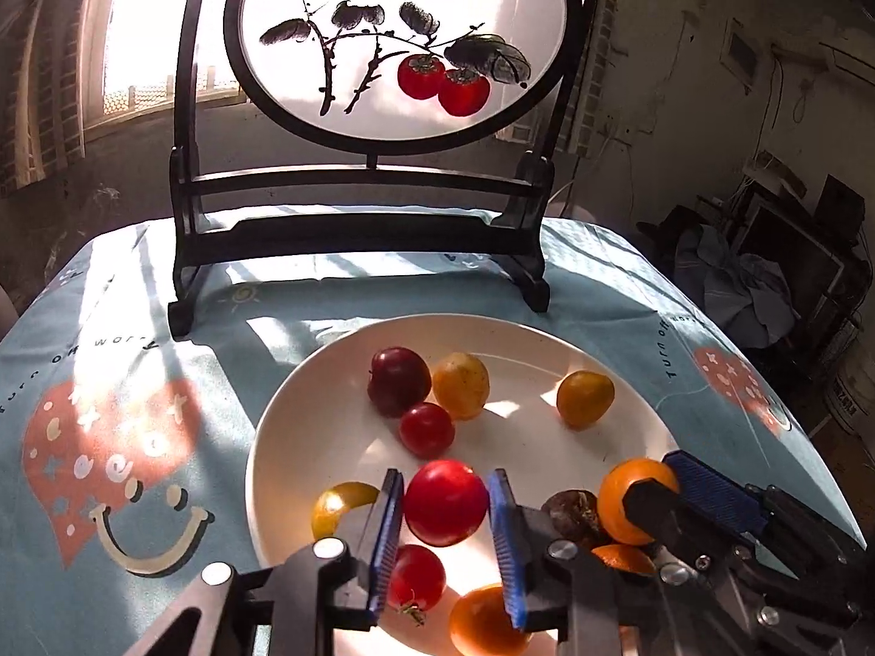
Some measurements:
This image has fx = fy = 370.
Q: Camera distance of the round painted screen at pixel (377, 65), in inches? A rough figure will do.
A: 9 in
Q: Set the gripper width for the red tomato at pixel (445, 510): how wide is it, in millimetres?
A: 28 mm
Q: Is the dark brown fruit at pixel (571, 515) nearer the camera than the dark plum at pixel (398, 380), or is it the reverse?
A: The dark brown fruit
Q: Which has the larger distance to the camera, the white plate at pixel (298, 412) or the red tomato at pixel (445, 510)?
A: The white plate
